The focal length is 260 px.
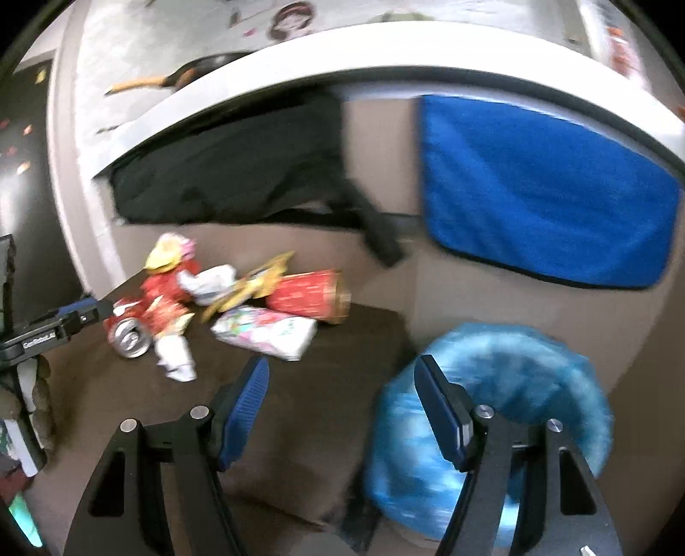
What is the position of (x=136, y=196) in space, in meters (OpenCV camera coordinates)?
(-0.458, -0.208, 0.432)

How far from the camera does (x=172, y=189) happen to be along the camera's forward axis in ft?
1.189

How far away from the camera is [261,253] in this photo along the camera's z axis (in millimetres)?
387

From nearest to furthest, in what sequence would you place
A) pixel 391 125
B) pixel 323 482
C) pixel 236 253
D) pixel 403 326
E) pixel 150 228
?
pixel 323 482
pixel 391 125
pixel 403 326
pixel 236 253
pixel 150 228

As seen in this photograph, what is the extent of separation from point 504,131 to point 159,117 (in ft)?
1.587

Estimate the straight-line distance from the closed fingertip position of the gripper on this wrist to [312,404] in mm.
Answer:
129

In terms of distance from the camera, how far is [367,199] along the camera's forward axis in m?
0.259

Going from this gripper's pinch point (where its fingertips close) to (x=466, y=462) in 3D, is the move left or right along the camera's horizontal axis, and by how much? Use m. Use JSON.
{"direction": "right", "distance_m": 0.036}

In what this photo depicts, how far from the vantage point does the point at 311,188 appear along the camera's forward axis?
0.929 ft

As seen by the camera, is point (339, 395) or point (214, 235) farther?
point (214, 235)

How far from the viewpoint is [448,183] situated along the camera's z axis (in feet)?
0.727

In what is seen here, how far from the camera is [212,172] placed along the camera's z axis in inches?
12.64

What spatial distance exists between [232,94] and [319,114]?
0.121 meters

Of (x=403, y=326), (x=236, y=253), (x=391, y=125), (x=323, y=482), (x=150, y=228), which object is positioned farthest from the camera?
(x=150, y=228)

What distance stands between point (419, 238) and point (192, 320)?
328mm

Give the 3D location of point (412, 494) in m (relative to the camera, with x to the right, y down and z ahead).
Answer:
(0.055, 0.159, 0.152)

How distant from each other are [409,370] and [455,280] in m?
0.115

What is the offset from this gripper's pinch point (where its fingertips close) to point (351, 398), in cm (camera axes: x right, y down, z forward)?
(0.9, 6.8, 10.7)

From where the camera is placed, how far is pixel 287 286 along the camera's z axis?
1.031 feet

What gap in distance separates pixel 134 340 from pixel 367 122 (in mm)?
380

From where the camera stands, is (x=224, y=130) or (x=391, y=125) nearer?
(x=391, y=125)

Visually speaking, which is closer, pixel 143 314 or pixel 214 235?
pixel 143 314

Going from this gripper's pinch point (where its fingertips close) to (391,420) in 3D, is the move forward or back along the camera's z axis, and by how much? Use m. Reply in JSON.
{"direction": "forward", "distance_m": 0.081}

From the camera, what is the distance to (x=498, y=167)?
0.635 feet

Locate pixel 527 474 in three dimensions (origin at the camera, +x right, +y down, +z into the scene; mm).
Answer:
(60, 60, 52)

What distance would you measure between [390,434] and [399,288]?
0.589ft

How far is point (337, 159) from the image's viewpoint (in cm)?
25.4
